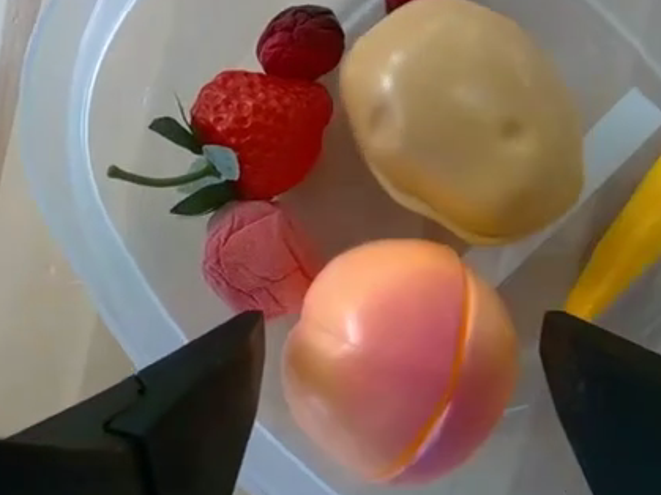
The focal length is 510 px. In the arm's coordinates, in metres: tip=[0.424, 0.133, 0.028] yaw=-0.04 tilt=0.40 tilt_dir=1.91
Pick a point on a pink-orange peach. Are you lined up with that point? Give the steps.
Pink-orange peach: pixel (401, 352)
Where the gripper would land: (415, 339)
Offset right in the image ≈ -0.001 m
Offset up in the image ≈ 0.001 m
Image right, in the arm's axes = (cos(yaw), sin(yaw)) = (cos(-0.04), sin(-0.04)) = (0.999, -0.040)
Image up, in the arm's axes = (-sin(yaw), cos(yaw)) = (0.040, 0.999)
Move = offset right × image right + offset up × image up = -0.001 × (0.999, -0.040) + 0.001 × (0.040, 0.999) = (-0.001, 0.001) m
Goal = tip + move = (0.424, 0.133) + (-0.001, 0.001) = (0.423, 0.134) m
Distance to move = √((-0.001)² + 0.001²) = 0.001 m
Lined up (within 0.02 m)? 0.001 < 0.02, so yes
